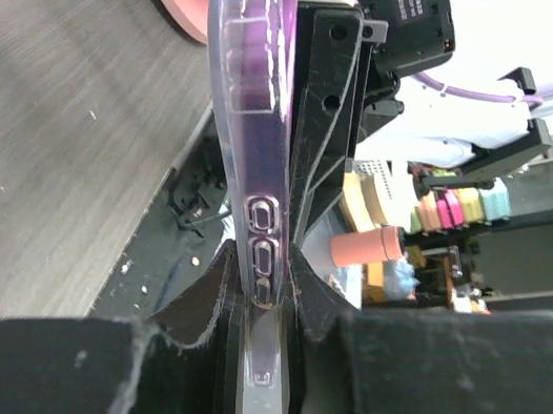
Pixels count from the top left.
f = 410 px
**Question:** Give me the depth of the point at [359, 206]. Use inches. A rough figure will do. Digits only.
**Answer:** 34

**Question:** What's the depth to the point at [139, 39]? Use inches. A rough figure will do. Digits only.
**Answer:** 17

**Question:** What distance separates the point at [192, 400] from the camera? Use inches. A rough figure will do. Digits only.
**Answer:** 2

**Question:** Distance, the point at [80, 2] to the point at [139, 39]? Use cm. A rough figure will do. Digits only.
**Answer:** 7

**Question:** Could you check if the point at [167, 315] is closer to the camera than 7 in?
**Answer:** Yes

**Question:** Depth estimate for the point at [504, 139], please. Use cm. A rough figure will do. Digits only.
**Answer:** 43

